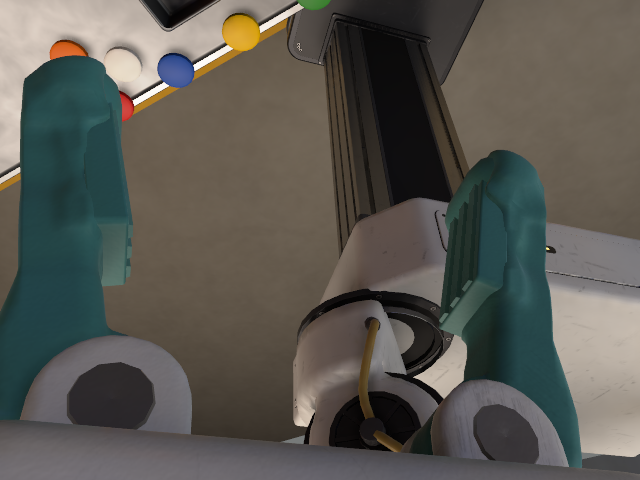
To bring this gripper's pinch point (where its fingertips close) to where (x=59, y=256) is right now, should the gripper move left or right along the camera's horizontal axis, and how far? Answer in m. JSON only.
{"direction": "left", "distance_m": 0.031}

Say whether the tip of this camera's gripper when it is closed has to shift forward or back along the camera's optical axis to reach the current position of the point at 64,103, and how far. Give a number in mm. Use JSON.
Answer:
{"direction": "back", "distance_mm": 27}

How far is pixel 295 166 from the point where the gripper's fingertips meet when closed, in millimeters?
1773

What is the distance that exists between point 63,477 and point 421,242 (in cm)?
39.0

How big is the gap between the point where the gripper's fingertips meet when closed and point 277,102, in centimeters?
163.1

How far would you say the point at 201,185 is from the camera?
1923 mm

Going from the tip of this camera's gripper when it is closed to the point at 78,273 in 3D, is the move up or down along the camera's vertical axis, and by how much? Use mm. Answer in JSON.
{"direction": "down", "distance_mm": 25}

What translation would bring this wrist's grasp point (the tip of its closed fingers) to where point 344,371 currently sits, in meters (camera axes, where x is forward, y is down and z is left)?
(0.261, 0.110, -0.021)

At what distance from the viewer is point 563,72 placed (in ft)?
5.443

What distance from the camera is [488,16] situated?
152.8 cm

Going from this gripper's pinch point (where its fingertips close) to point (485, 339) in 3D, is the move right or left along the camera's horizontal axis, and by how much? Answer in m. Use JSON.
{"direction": "right", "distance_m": 0.032}

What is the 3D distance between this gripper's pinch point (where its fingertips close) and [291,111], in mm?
1647

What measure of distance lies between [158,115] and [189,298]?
90.7 centimetres

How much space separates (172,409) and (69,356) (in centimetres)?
1.4

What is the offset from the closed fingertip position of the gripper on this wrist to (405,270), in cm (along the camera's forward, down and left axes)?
(29.0, 4.2, -6.7)

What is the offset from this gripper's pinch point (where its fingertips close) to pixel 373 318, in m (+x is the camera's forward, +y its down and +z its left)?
(0.273, 0.075, -0.042)

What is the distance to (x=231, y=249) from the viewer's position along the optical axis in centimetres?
215.9

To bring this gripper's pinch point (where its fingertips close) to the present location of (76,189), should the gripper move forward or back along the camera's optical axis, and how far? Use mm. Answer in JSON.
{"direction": "back", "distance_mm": 37}

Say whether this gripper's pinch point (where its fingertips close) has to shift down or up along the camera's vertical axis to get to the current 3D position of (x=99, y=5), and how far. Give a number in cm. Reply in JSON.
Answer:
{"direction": "up", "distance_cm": 24.2}

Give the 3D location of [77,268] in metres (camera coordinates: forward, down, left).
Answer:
(0.076, 0.004, 0.033)
